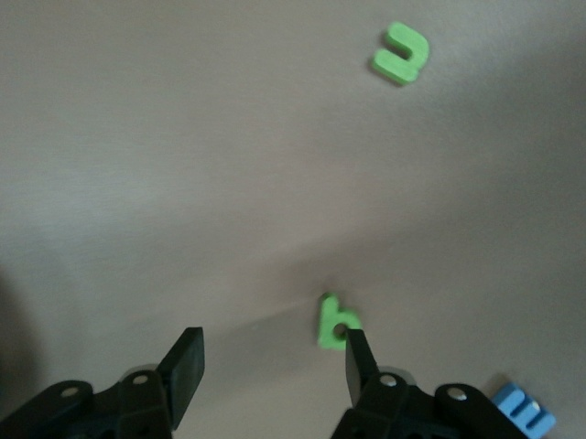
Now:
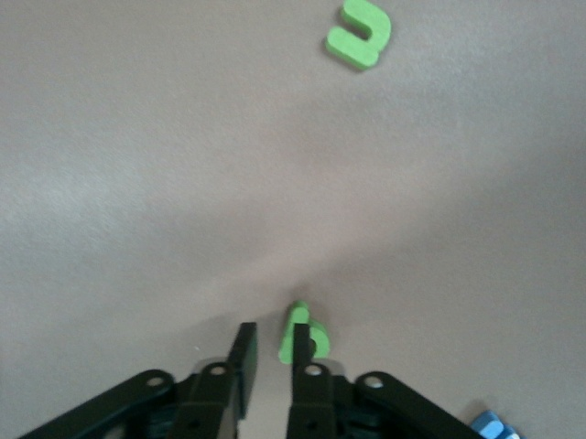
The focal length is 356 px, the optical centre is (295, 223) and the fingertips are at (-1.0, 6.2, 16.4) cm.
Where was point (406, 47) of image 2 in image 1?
[441, 64]
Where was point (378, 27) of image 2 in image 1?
[417, 48]
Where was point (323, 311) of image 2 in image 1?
[354, 298]
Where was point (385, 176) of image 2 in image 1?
[420, 175]
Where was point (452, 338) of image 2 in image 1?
[478, 318]
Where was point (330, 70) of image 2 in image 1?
[376, 85]
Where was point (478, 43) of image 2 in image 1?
[502, 60]
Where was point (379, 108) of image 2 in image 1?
[416, 117]
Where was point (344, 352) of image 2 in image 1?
[376, 334]
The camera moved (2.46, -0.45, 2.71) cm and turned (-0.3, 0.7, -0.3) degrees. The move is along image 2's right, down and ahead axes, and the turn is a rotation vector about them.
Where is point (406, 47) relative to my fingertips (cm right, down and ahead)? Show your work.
In image 1: (441, 64)
Lens distortion: small
With the camera's turn undone = (441, 64) rotated by (0.3, -0.7, 0.3) degrees = (437, 63)
Disparity in x = 437 - 406 = 31 px
Pixels from centre = 437 - 295 = 142 px
Depth = (focal length * move right - pixels from centre * move ahead) / disparity = (356 * 2.46 - 142 * 2.71) / 31 = (875.76 - 384.82) / 31 = 490.94 / 31 = 15.8 cm
Right of the camera = (x - centre x) * depth / focal length = (406 - 295) * 15.8 / 356 = 4.9 cm
Down from the camera = (y - centre y) * depth / focal length = (47 - 223) * 15.8 / 356 = -7.8 cm
From the fingertips = (right, down, depth) - fingertips = (4.9, -7.8, 15.8) - (-1.0, 6.2, 16.4) = (5.9, -14.0, -0.6) cm
Is that point where the fingertips would close? no
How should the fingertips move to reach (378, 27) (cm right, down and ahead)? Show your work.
In image 1: (417, 48)
Lens distortion: small
With the camera's turn undone = (417, 48) rotated by (0.3, -0.7, 0.3) degrees = (413, 47)
Disparity in x = 413 - 378 = 35 px
Pixels from centre = 413 - 295 = 118 px
Depth = (focal length * move right - pixels from centre * move ahead) / disparity = (356 * 2.46 - 118 * 2.71) / 35 = (875.76 - 319.78) / 35 = 555.98 / 35 = 15.9 cm
Right of the camera = (x - centre x) * depth / focal length = (378 - 295) * 15.9 / 356 = 3.7 cm
Down from the camera = (y - centre y) * depth / focal length = (27 - 223) * 15.9 / 356 = -8.8 cm
From the fingertips = (right, down, depth) - fingertips = (3.7, -8.8, 15.9) - (-1.0, 6.2, 16.4) = (4.7, -15.0, -0.5) cm
Is that point where the fingertips would close? no
